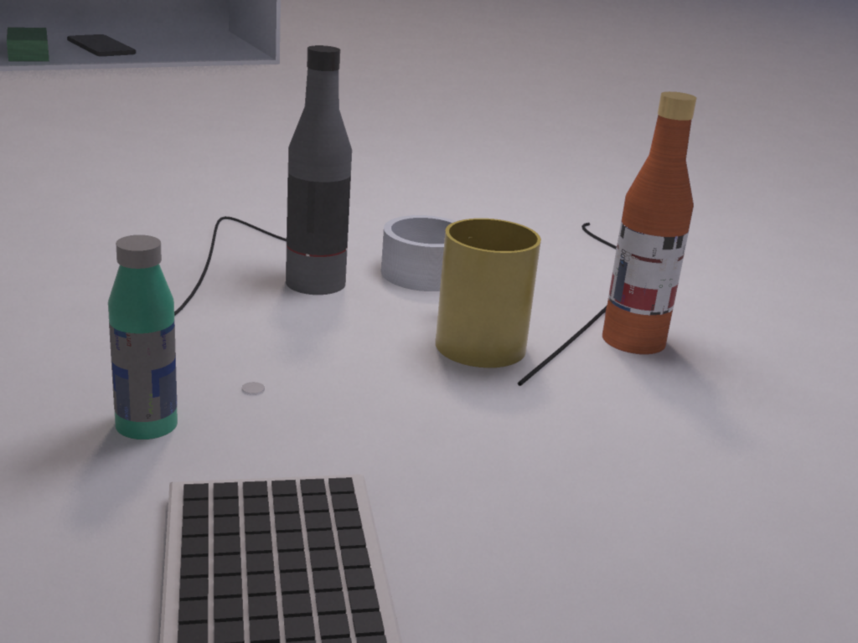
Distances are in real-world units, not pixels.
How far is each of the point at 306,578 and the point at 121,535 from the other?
13.2 centimetres

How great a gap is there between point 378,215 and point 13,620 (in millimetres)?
731

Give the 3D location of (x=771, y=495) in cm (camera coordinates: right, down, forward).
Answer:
(24.9, 12.6, 74.8)

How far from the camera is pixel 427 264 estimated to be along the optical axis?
3.342 feet

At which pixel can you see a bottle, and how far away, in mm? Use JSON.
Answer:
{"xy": [318, 182], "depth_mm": 953}

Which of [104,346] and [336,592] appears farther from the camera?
[104,346]

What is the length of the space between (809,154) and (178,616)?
4.516ft

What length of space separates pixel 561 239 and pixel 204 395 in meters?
0.530

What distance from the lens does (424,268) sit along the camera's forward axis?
3.347 feet

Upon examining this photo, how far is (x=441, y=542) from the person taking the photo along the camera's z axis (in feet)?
2.193

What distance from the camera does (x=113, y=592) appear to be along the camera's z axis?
60.1 centimetres

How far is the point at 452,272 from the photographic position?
0.872 metres

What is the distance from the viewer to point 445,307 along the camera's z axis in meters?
0.891

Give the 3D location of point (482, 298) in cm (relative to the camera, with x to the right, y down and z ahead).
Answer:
(4.5, -1.9, 86.5)

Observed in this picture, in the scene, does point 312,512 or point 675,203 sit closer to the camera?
point 312,512

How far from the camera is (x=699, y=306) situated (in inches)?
41.43

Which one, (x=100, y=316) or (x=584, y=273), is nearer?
(x=100, y=316)

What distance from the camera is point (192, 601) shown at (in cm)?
57.5
